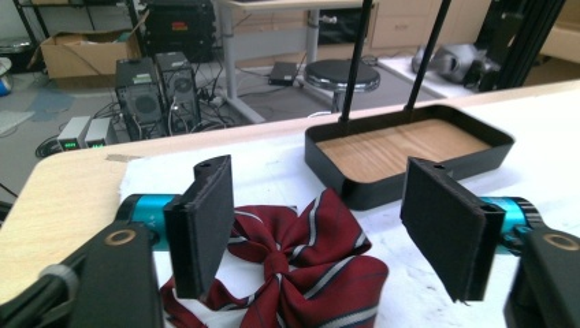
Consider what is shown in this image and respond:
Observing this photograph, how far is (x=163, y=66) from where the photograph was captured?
1.45m

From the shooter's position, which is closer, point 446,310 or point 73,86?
point 446,310

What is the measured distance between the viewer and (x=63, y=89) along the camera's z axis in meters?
2.04

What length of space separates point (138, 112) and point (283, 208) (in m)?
1.24

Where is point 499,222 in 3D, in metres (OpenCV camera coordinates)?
(0.048, 0.013, 0.067)

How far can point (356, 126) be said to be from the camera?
326mm

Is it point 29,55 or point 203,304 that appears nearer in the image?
point 203,304

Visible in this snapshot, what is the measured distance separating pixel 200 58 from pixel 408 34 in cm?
200.2

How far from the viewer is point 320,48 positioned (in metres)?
2.65

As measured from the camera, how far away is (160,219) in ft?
0.24

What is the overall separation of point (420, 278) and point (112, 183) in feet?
0.94

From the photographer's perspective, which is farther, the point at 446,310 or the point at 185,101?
the point at 185,101

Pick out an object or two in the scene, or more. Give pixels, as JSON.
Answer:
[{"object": "dark red striped bow tie", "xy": [287, 269]}]

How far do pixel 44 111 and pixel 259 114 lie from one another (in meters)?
1.29

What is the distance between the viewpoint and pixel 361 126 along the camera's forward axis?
32.9 cm

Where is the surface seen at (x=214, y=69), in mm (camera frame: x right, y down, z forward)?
(-626, -783, 2438)

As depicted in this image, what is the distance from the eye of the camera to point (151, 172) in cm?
27.9

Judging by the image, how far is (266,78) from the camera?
231.9cm
